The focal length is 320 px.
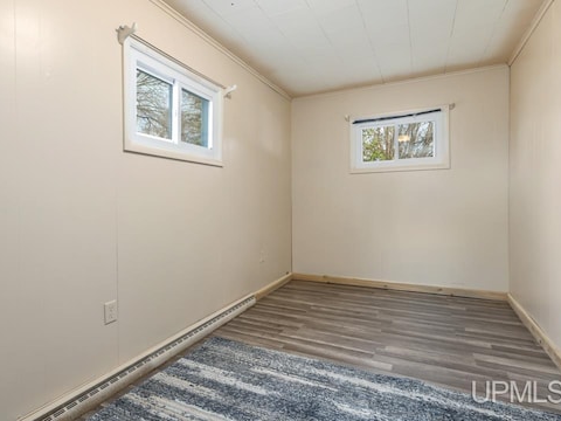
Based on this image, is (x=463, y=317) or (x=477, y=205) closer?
(x=463, y=317)

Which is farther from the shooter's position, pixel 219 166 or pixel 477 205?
pixel 477 205

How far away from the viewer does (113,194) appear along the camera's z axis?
173cm

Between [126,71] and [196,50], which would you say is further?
[196,50]

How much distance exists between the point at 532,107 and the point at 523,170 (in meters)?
0.53

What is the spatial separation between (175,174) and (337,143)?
2.38 metres

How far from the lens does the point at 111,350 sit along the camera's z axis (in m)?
1.72

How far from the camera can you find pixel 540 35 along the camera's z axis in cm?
240

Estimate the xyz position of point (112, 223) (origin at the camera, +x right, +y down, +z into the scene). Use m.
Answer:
(-0.94, 0.07, 1.73)

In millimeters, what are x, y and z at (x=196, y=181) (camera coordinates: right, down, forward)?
(-648, -219, 2428)

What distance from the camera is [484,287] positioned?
3458 millimetres

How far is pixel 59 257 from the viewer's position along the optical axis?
1.45 m

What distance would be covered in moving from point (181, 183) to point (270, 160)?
1573 millimetres

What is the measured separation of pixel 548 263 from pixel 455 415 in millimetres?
1298

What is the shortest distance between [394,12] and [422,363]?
2.37 meters

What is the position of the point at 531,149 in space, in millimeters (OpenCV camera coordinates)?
(1909, -470, 2604)

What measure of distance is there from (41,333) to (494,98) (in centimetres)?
415

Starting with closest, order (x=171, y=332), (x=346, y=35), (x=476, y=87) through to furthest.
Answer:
1. (x=171, y=332)
2. (x=346, y=35)
3. (x=476, y=87)

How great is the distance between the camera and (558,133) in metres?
2.07

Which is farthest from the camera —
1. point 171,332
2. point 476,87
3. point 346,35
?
point 476,87

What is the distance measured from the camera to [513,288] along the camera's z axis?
3.16 metres

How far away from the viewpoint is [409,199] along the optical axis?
12.2 feet

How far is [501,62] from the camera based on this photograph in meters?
3.29
